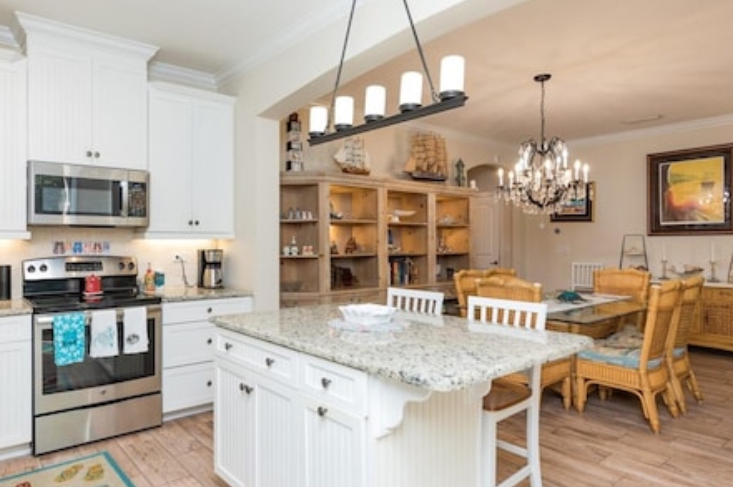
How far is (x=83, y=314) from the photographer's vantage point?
286cm

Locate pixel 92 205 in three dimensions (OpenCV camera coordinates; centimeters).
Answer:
(-191, -27, 315)

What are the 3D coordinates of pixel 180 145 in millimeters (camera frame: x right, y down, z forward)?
(-1470, -769, 3621)

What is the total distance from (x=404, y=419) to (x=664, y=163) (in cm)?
618

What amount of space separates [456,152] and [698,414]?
3952 mm

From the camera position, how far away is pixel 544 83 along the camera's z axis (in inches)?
179

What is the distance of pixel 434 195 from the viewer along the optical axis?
576 cm

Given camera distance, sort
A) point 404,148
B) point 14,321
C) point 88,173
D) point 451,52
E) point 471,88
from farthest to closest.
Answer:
point 404,148
point 471,88
point 451,52
point 88,173
point 14,321

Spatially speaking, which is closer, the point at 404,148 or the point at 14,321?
the point at 14,321

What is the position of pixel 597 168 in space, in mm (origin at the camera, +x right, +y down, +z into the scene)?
(3217, -1054, 7032)

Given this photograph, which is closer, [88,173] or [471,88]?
[88,173]

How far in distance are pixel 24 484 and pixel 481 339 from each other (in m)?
2.53

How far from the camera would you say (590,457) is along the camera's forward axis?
10.1 feet

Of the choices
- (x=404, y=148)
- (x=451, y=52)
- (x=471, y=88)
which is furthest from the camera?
(x=404, y=148)

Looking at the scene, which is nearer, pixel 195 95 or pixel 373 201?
pixel 195 95

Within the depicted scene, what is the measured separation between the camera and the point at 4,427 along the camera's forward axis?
2.63 metres

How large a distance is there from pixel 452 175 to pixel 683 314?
10.8 ft

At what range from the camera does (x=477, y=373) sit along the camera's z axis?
1465 millimetres

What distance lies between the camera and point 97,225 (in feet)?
10.4

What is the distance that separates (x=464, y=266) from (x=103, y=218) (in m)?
4.52

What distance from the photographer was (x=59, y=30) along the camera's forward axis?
2.99m

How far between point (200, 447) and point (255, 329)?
1.41 m

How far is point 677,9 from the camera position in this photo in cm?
319
